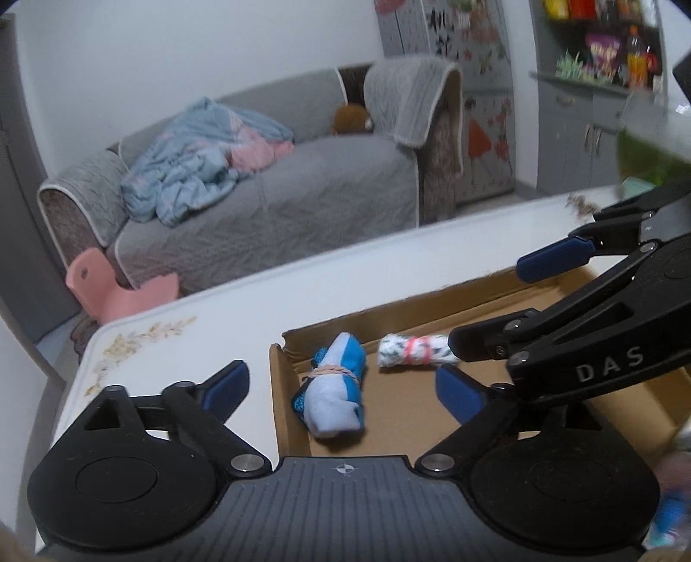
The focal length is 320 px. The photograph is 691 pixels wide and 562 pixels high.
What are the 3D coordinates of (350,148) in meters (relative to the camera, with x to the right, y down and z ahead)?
(0.023, -0.545, 1.142)

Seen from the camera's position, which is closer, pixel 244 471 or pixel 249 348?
pixel 244 471

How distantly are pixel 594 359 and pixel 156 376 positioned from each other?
1.254 ft

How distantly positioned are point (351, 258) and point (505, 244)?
0.21 meters

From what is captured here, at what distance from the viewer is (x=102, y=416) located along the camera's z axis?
0.07 m

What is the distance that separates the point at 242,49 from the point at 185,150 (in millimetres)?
612

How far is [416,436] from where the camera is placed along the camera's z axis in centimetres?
22.0

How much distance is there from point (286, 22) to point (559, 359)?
1687mm

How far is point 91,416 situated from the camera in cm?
6.5

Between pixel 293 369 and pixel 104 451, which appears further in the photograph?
pixel 293 369

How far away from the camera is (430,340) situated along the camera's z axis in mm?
257

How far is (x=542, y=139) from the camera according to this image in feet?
3.77

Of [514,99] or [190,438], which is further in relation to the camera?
[514,99]

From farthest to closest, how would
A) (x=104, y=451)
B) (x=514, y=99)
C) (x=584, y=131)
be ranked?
(x=514, y=99), (x=584, y=131), (x=104, y=451)

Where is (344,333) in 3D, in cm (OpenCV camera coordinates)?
(0.0, 3.4, 27.0)

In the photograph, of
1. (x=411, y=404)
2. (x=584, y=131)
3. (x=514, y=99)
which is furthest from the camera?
(x=514, y=99)

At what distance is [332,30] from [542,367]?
5.591ft

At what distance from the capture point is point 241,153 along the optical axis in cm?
111.1

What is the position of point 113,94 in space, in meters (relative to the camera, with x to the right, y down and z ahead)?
(-1.112, -0.958, 1.031)

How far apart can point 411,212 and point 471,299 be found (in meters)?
0.88

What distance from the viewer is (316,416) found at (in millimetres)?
204

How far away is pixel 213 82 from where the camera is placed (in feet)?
3.88

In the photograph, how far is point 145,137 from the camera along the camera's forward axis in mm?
1158
